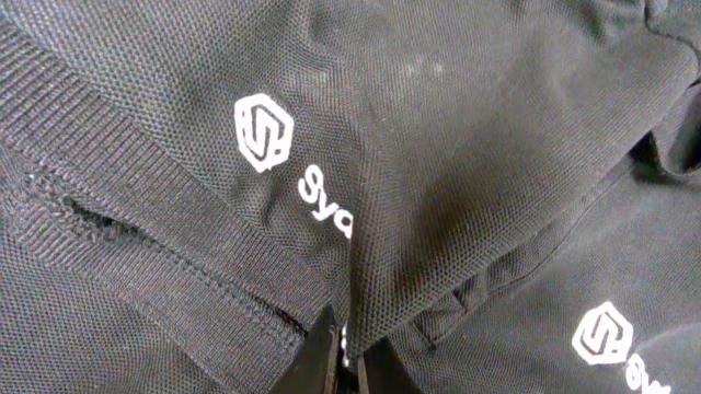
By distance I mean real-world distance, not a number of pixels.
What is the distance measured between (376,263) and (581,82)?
0.114 m

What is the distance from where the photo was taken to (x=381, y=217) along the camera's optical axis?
10.6 centimetres

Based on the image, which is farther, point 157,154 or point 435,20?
point 435,20

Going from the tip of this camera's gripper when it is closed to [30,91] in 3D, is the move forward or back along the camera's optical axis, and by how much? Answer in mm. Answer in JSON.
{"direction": "back", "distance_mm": 18}

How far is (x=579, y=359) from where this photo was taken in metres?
0.140

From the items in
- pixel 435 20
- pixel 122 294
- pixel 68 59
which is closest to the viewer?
pixel 68 59

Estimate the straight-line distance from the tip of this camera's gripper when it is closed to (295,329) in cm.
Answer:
2.0

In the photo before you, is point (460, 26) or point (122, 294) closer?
point (122, 294)

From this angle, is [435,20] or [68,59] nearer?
[68,59]

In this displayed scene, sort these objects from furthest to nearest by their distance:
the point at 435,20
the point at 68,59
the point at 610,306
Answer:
the point at 610,306 → the point at 435,20 → the point at 68,59

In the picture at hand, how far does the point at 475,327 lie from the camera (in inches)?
5.13

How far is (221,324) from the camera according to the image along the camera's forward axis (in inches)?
4.08

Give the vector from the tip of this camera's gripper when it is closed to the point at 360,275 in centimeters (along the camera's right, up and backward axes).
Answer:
(0.4, 1.3, -0.2)

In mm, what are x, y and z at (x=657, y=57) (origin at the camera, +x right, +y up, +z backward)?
(126, 58, -145)

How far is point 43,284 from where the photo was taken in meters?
0.097

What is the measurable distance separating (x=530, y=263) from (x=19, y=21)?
0.163 m

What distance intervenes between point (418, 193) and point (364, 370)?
2.56 inches

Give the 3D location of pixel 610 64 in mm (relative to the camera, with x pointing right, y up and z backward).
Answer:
(107, 55, -145)

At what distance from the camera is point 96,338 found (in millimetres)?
102

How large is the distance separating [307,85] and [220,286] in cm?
6.4

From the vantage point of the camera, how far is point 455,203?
0.112m

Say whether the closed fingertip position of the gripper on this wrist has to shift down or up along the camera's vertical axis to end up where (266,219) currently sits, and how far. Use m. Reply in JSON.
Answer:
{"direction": "up", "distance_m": 0.027}

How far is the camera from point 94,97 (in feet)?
0.267

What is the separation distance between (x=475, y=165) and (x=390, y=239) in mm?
41

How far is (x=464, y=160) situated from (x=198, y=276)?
92mm

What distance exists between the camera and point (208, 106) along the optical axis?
0.090m

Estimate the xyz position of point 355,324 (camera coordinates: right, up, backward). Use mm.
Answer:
(1, -30, -84)
